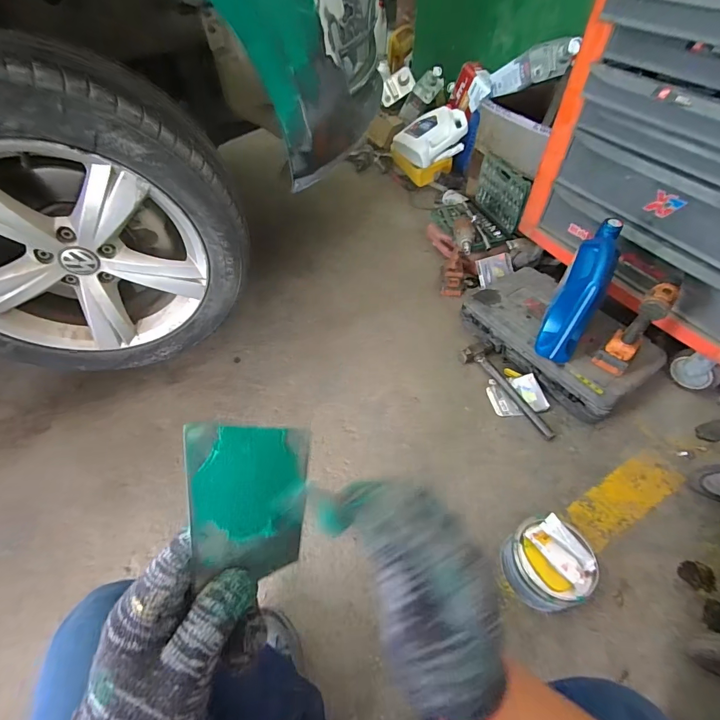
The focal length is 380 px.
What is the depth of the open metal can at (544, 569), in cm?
76.0
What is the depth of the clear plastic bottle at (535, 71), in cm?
131.7
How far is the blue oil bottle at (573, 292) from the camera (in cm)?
98.2
